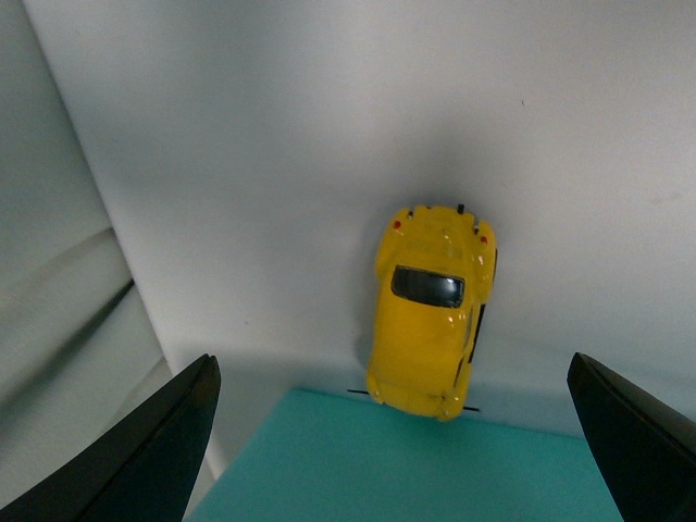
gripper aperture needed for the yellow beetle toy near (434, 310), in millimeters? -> Close to 41mm.
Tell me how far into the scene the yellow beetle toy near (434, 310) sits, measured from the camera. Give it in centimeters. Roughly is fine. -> Maybe 15cm.
